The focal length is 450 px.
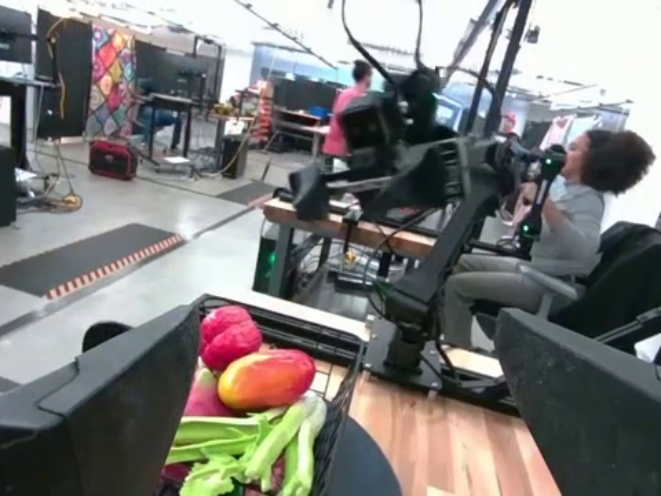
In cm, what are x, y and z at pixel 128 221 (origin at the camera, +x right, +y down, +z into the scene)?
(-175.4, -23.2, 380.3)

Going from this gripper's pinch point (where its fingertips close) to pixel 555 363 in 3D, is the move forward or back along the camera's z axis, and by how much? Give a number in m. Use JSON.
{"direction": "back", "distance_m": 0.024}

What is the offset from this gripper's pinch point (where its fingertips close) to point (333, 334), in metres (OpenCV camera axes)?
(-0.002, 0.129, 0.659)

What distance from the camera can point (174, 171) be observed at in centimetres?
559.5

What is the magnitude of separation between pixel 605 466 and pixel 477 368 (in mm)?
739

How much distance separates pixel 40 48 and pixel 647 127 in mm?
5887

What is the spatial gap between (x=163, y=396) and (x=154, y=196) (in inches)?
194.52

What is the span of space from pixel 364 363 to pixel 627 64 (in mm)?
5351

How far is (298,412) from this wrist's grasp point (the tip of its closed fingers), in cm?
37.5

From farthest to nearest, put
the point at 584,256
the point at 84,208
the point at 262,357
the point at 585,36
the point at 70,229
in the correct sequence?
the point at 585,36
the point at 84,208
the point at 70,229
the point at 584,256
the point at 262,357

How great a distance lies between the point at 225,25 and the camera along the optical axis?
204.42 inches

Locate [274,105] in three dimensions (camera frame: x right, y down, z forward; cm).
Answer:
(-69.5, -175.6, 548.8)

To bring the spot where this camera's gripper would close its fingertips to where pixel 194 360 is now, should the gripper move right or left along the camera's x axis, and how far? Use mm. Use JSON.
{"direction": "left", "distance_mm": 38}

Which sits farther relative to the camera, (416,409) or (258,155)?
(258,155)

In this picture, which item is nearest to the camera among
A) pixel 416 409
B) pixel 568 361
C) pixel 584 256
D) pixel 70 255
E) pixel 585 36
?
pixel 568 361

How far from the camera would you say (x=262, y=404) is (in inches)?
18.15

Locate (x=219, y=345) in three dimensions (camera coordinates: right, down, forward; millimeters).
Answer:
(-129, 113, 513)

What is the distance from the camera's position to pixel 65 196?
385.3cm

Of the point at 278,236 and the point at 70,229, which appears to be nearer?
the point at 278,236

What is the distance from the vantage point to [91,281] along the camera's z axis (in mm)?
2648

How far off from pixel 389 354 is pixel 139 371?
2.256 feet

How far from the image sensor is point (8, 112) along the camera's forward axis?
3.537 metres

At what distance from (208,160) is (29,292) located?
3.631m

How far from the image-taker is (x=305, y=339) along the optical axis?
76.1 cm

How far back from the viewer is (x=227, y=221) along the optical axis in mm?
4310

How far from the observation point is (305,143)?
564.5 cm

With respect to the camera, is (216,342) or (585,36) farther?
(585,36)
